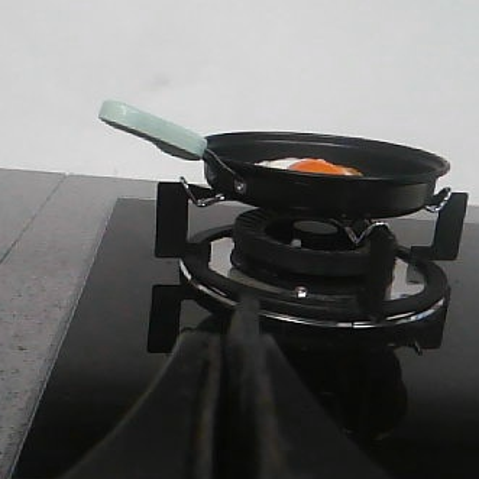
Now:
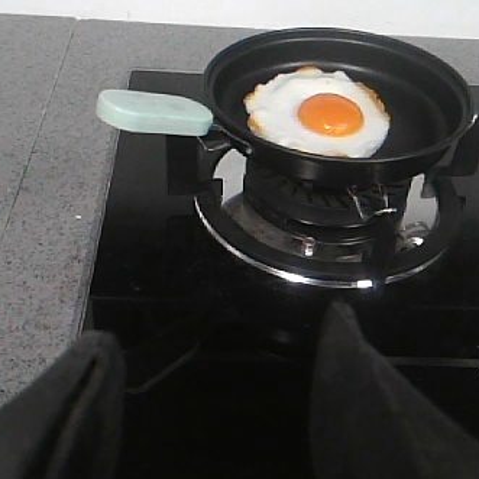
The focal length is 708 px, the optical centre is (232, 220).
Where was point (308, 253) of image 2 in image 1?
[300, 296]
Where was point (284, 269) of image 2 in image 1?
[273, 310]
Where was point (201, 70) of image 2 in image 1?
hidden
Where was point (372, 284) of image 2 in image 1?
[370, 324]
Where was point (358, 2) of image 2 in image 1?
hidden
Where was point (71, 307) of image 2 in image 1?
[50, 336]
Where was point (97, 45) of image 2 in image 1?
[84, 187]
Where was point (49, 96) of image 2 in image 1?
[36, 211]
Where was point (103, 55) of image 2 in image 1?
[90, 193]
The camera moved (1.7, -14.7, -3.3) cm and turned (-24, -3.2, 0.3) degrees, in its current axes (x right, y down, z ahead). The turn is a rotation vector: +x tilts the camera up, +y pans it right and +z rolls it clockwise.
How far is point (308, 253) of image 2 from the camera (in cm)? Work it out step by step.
Same point in image 1: (300, 296)
Lens distortion: small
Corrected for the turn = (300, 296) rotated by (24, 3.2, -0.3) degrees = (344, -9)
Disparity in y = -9 - 253 = -262 px
Pixels from centre = -9 - 220 = -229 px
Depth = (focal length × move down - pixels from centre × move ahead) / disparity = (708 × (-14.7) - (-229) × (-3.3)) / (-262) = (-10407.6 - 755.7) / (-262) = -11163.3 / (-262) = 42.6 cm
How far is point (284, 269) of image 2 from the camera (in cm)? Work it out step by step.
Same point in image 1: (273, 310)
Lens distortion: small
Corrected for the turn = (273, 310) rotated by (24, 3.2, -0.3) degrees = (315, 6)
Disparity in y = 6 - 269 = -263 px
Pixels from centre = 6 - 220 = -214 px
Depth = (focal length × move down - pixels from centre × move ahead) / disparity = (708 × (-14.7) - (-214) × (-3.3)) / (-263) = (-10407.6 - 706.2) / (-263) = -11113.8 / (-263) = 42.3 cm
